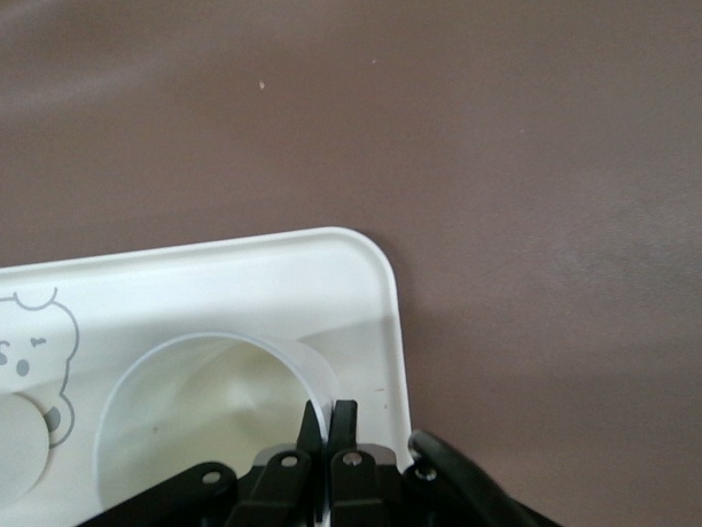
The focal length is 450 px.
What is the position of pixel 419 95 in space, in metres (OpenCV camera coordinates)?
(0.037, -0.091, 0.239)

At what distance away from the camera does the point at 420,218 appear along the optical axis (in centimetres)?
23.4

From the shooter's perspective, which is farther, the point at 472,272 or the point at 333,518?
the point at 472,272

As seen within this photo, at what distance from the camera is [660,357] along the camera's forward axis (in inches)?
8.34

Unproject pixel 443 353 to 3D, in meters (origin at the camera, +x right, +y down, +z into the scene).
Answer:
(0.048, 0.046, 0.228)

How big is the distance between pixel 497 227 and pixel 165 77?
0.210 metres

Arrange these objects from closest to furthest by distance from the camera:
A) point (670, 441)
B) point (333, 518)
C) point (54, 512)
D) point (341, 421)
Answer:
point (333, 518), point (341, 421), point (670, 441), point (54, 512)

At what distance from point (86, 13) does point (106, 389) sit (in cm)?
22.8

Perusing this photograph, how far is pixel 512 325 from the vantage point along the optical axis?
22.3 centimetres

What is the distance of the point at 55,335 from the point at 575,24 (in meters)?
0.336

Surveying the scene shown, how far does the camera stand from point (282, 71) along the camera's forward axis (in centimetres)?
25.2

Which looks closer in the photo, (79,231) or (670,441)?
(670,441)

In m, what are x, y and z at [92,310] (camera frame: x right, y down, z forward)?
(-0.149, 0.027, 0.256)

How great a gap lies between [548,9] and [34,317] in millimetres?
336

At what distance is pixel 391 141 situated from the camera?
0.240m

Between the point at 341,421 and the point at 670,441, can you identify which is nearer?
the point at 341,421

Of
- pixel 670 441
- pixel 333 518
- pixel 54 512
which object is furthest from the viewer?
pixel 54 512

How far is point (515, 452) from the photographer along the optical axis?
21.9cm

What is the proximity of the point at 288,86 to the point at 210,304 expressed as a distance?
0.130 metres

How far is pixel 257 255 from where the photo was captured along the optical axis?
0.794 ft

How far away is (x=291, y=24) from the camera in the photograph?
254 mm

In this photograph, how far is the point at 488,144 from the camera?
0.761 feet

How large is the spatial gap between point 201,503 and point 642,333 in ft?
0.692
